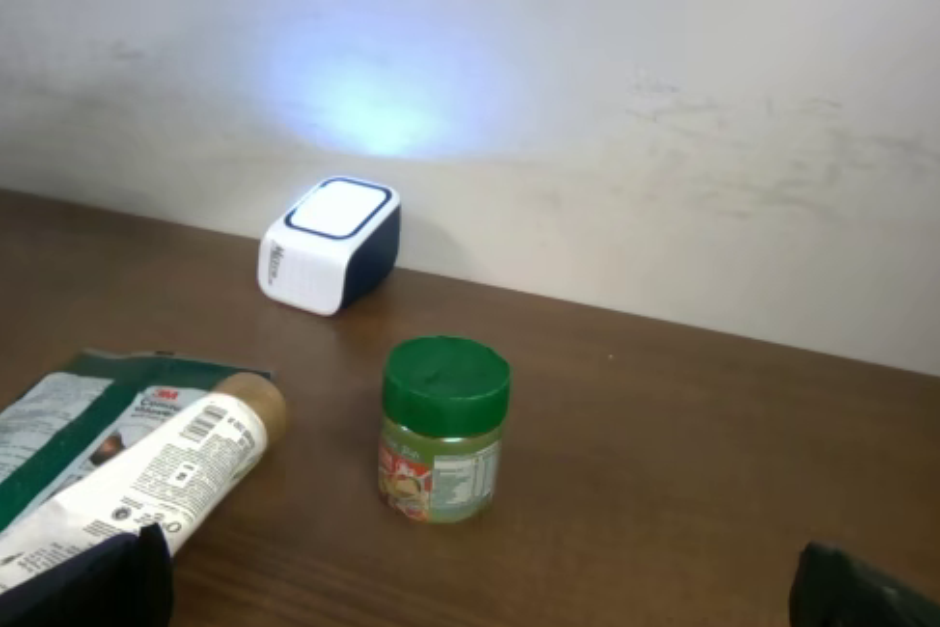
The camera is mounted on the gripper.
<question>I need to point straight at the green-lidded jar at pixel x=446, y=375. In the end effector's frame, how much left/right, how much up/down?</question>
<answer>Left 1.1 cm and down 7.5 cm</answer>
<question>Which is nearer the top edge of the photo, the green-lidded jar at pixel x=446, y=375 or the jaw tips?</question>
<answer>The green-lidded jar at pixel x=446, y=375</answer>
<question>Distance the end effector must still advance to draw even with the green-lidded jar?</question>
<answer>Approximately 21.1 cm</answer>
